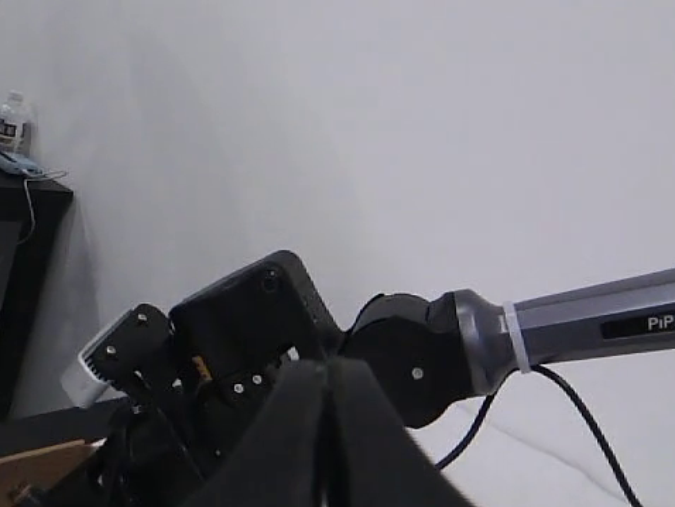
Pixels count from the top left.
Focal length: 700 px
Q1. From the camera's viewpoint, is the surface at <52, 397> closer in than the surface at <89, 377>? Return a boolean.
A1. false

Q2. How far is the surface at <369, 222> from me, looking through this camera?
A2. It's 980 millimeters away.

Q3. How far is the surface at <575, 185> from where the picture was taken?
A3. I'd estimate 803 millimeters.

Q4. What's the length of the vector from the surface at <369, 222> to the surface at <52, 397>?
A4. Somewhere around 889 millimeters.

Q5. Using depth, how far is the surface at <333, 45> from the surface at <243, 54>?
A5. Around 185 millimeters, point to point.

